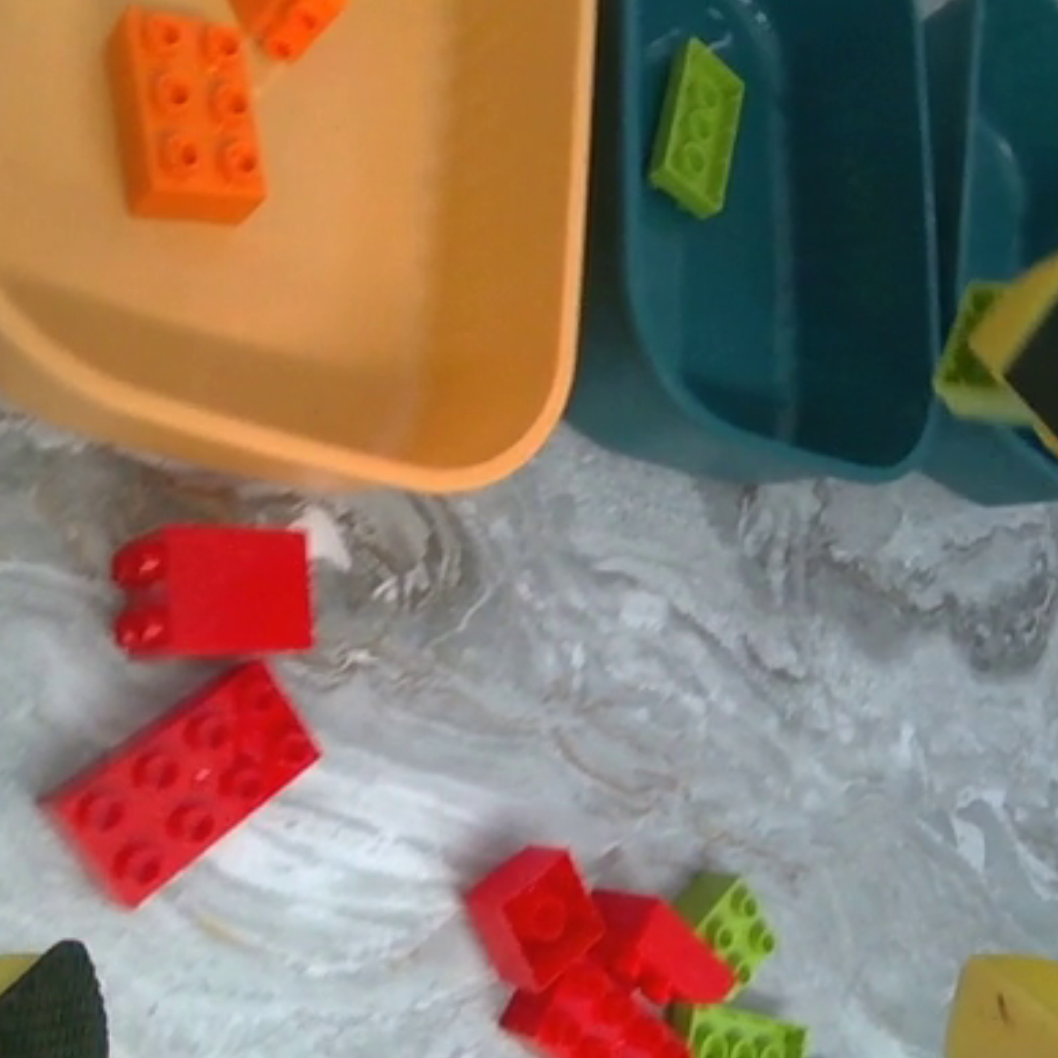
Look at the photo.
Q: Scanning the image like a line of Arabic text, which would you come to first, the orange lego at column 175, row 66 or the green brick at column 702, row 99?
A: the green brick
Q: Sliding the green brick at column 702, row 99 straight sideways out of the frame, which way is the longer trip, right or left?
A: left
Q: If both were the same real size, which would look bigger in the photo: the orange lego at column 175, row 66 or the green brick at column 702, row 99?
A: the orange lego
